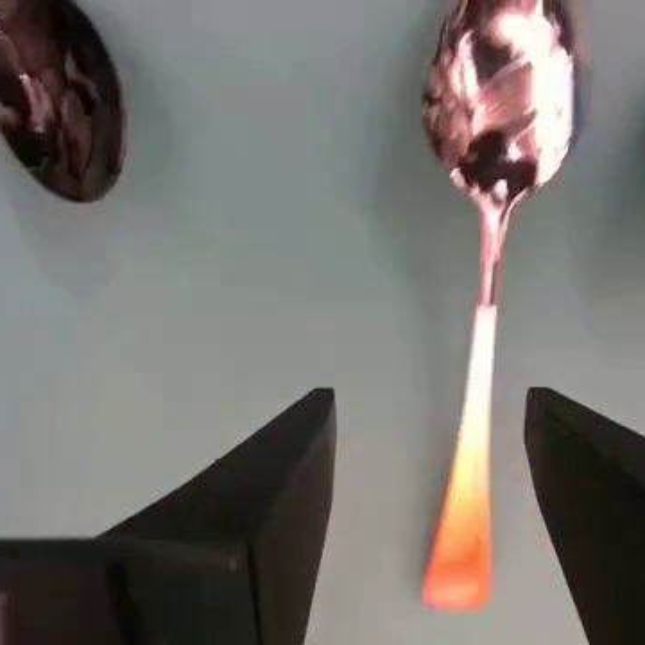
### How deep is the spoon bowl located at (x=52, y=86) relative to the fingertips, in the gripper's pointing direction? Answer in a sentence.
Looking down the gripper's axis, the fingertips are behind the spoon bowl located at (x=52, y=86) by 1.4 in.

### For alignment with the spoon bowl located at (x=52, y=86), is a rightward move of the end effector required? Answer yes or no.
no

